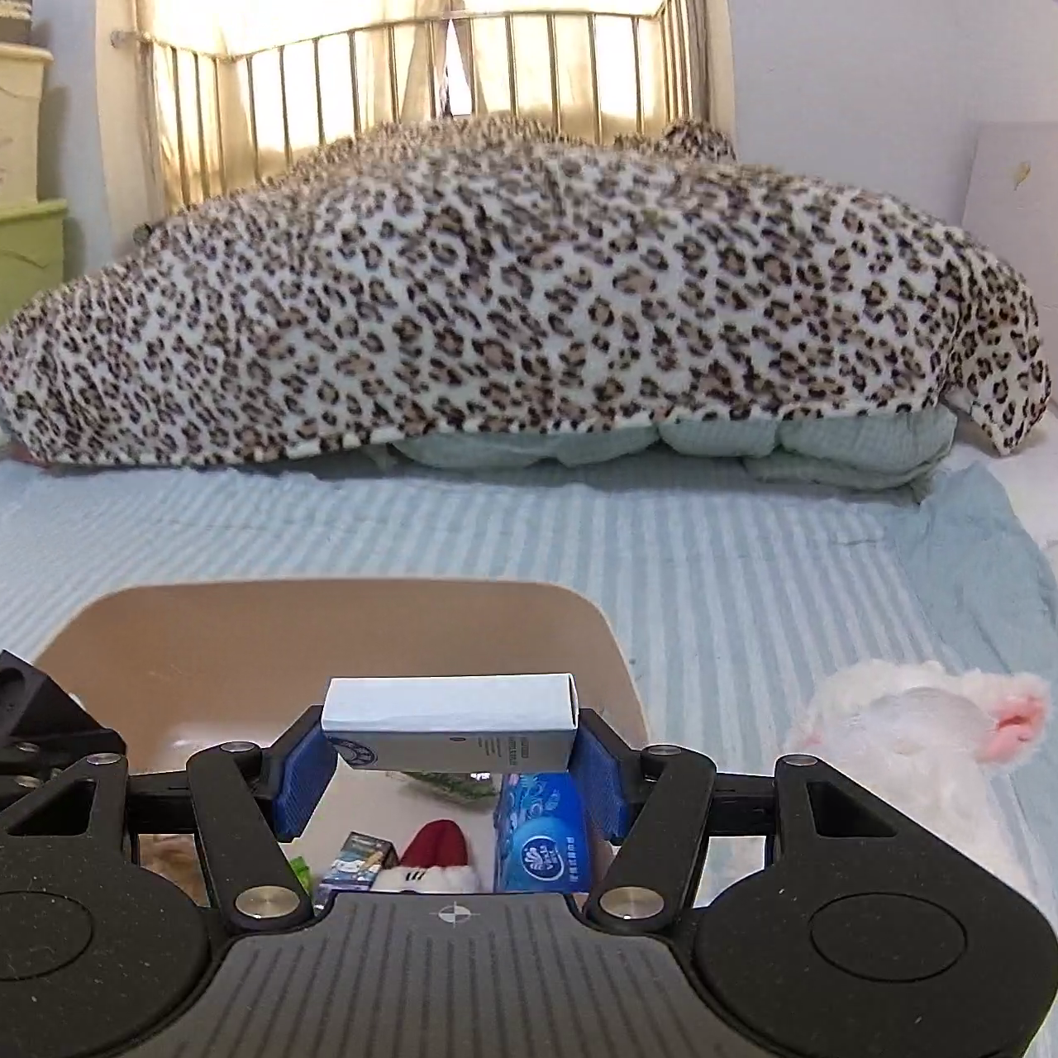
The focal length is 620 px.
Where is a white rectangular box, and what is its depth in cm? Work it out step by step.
Pixel: (450, 720)
Edges: (322, 728), (577, 722)
Size in the image = sqrt((577 - 322)^2 + (728 - 722)^2) = 255 px
Physical size ≈ 5.1 cm
Distance from the camera = focal length * physical size / size in the image = 620 * 5.1 / 255 = 12.4 cm
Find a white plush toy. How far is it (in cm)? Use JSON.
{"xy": [912, 745], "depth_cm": 18.2}
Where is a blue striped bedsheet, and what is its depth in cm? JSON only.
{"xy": [747, 563], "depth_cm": 49.7}
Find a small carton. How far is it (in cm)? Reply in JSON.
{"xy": [359, 860], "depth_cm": 27.7}
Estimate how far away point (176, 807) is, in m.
0.08
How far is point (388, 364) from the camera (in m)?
0.60
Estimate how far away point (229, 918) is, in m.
0.05
